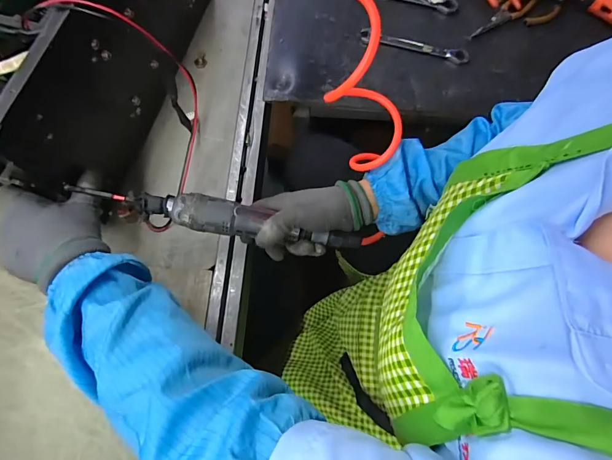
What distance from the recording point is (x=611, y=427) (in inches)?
5.57

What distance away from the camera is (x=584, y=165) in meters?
0.210

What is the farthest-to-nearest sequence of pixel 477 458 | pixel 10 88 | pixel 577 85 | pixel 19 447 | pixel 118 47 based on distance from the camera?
1. pixel 118 47
2. pixel 19 447
3. pixel 10 88
4. pixel 577 85
5. pixel 477 458

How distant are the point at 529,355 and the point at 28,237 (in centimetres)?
40.9

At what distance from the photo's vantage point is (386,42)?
0.589 metres

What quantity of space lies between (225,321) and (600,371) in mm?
396

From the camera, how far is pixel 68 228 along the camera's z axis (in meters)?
0.353

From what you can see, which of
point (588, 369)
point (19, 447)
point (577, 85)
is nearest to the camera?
point (588, 369)

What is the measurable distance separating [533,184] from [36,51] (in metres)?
0.434

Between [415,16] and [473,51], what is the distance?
0.120m

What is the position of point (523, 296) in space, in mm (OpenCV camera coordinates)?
(124, 38, 206)

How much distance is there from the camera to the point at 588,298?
156mm

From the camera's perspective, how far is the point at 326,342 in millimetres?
650

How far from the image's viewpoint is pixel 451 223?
254 mm

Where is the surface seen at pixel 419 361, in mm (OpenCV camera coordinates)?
(71, 82, 226)

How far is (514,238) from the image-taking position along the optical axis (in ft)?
0.749

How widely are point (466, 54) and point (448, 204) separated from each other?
38.6 centimetres

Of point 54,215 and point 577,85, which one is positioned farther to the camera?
point 54,215

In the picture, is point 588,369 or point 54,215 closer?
point 588,369

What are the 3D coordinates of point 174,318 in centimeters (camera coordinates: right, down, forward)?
(-11.5, 7.7, 31.6)

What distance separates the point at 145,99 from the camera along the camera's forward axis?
54.3 cm

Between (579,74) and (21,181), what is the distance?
52.3 cm

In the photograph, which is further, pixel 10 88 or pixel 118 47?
pixel 118 47
